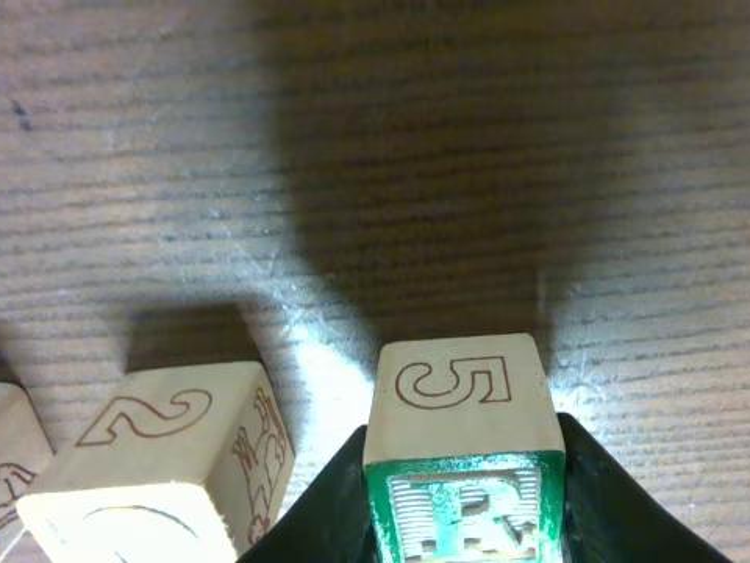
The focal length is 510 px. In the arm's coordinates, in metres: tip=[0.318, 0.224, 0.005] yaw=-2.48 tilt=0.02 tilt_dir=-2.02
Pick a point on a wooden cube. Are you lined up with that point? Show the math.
Wooden cube: at (463, 446)
Going straight down, the gripper lands at: (451, 465)
Offset right in the image ≈ 0.001 m
Offset up in the image ≈ 0.016 m
Image right, in the arm's axes = (cos(yaw), sin(yaw)) = (cos(-2.48), sin(-2.48)) = (-0.789, -0.614)
Image up, in the arm's axes = (-sin(yaw), cos(yaw)) = (0.614, -0.789)
Move = offset right · image right + offset up · image up = 0.001 · (-0.789, -0.614) + 0.016 · (0.614, -0.789) = (0.009, -0.013) m
New position = tip + move = (0.318, 0.224) + (0.009, -0.013) = (0.327, 0.211) m
Length of the move = √(0.009² + (-0.013)²) = 0.016 m
Lined up (within 0.02 m)? 0.016 < 0.02, so yes
